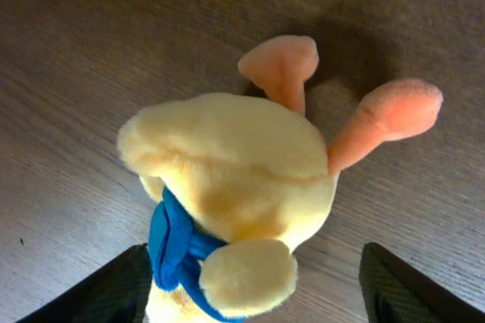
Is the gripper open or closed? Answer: It is open.
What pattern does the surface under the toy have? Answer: The surface has a streaky, wood-like grain.
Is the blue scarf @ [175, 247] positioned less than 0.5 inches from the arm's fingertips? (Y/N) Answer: N
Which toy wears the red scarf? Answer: The plush toy, but its scarf is blue.
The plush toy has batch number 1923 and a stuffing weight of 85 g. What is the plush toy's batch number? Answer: 1923
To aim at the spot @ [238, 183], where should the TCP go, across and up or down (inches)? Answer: Move 0.2 inches left and 0.8 inches up.
